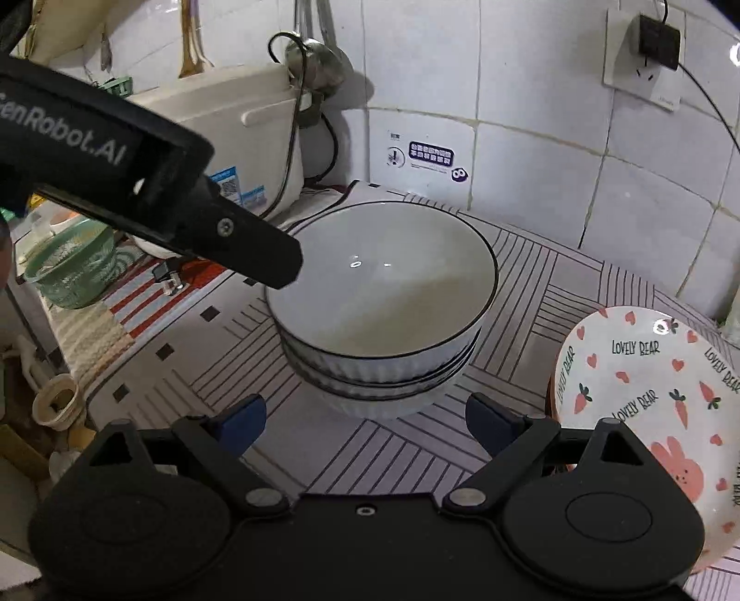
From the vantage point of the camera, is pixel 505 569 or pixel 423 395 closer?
pixel 505 569

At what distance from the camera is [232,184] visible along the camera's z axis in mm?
330

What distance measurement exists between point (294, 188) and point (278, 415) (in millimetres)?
310

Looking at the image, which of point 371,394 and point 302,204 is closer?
point 371,394

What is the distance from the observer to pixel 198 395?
23.6 cm

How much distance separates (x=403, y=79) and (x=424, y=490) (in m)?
0.424

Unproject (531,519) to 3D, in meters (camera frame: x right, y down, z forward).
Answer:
(0.028, 0.034, 0.047)

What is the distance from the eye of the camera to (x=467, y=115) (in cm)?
33.5

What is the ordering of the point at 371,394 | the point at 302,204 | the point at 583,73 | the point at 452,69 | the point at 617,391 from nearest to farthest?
the point at 371,394 → the point at 617,391 → the point at 583,73 → the point at 452,69 → the point at 302,204

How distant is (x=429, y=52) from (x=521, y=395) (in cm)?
37.0

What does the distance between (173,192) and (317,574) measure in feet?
0.270

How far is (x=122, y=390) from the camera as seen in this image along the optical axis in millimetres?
239

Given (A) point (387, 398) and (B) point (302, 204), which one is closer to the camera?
(A) point (387, 398)

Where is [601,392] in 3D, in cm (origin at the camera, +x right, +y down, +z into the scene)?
(15.8, 4.8, 18.9)

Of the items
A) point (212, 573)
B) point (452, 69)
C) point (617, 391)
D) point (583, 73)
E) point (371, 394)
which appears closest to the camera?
point (212, 573)

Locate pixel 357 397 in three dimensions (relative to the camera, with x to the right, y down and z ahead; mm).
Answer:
(-4, 36, 161)

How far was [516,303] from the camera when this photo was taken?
0.289 m

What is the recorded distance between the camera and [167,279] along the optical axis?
332mm

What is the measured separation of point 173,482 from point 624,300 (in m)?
0.386

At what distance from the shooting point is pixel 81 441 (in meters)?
0.199

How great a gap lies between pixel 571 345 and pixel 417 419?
0.111 meters

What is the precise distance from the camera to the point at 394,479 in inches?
7.35

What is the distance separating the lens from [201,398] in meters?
0.235
